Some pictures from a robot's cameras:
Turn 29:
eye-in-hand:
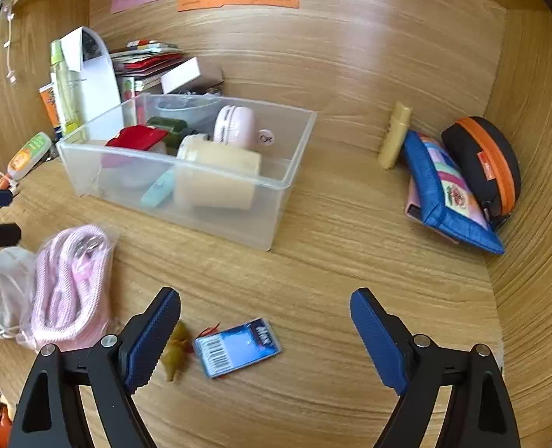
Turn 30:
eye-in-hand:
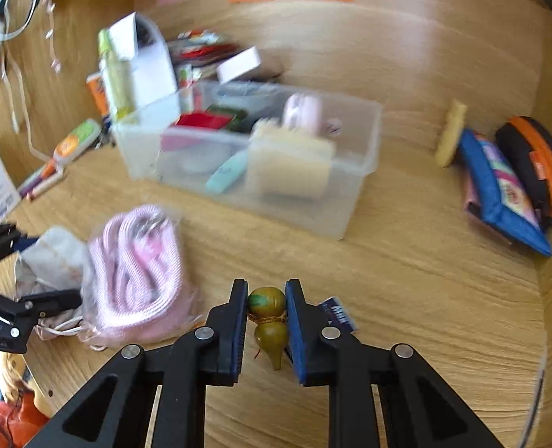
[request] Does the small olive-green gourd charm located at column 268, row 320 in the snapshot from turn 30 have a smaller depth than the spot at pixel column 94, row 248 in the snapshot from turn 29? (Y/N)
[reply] Y
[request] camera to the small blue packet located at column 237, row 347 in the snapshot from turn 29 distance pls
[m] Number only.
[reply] 0.134
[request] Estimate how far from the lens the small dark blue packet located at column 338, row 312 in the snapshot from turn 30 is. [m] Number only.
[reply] 0.138
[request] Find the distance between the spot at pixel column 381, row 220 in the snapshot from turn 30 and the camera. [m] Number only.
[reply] 0.209
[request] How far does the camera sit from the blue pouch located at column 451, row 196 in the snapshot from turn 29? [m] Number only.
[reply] 0.193
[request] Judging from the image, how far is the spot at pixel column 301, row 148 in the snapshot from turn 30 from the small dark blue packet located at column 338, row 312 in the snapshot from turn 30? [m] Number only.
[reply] 0.124
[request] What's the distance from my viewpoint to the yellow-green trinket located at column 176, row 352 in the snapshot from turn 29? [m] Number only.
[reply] 0.121
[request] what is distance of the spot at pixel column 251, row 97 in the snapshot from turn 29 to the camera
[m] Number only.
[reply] 0.356
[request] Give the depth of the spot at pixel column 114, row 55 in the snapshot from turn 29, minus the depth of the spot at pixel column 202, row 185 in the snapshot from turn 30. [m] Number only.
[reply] 0.043
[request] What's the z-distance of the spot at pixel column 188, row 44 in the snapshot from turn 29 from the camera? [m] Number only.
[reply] 0.308
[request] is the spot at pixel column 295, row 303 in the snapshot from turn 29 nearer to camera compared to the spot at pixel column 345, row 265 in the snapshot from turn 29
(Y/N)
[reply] Y
